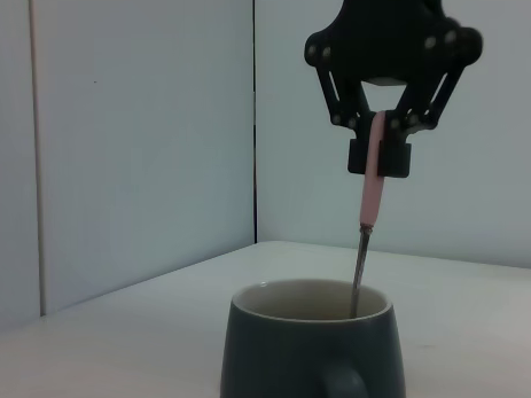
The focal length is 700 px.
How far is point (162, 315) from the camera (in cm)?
63.6
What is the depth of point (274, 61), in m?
0.942
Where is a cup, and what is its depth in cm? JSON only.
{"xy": [314, 375], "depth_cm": 29.2}
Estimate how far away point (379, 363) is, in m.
0.301
